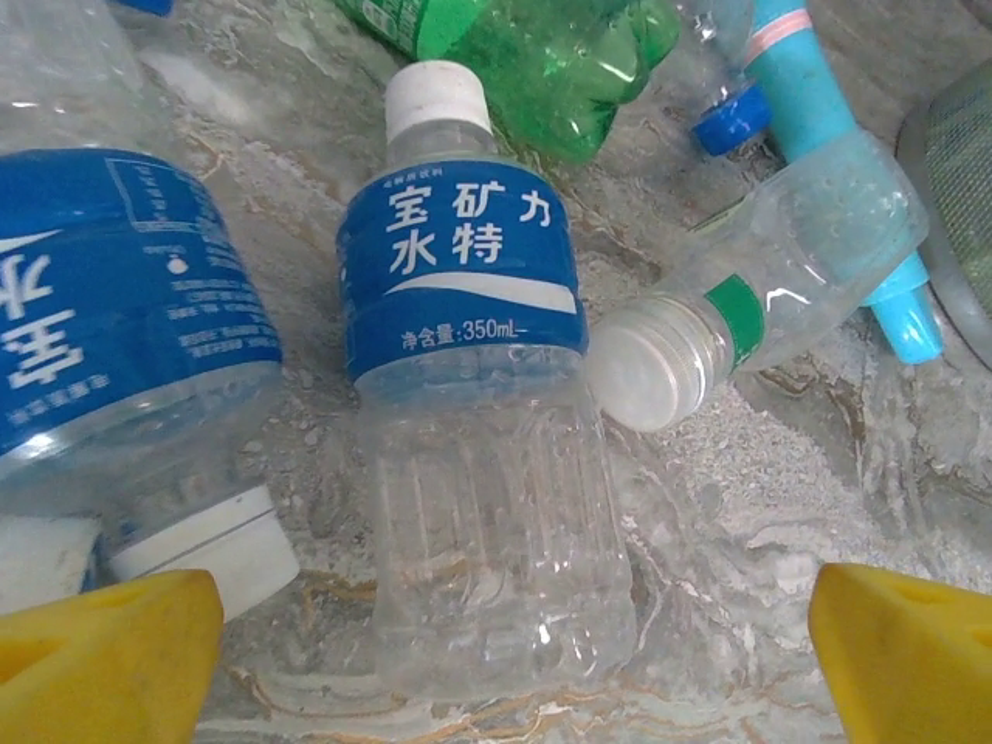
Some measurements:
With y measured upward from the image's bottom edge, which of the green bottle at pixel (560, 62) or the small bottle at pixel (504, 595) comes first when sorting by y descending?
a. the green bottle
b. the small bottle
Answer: a. the green bottle
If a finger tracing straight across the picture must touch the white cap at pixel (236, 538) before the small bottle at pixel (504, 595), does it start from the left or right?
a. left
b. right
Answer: a. left
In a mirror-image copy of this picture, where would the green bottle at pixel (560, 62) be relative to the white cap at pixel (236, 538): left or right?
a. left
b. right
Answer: a. left
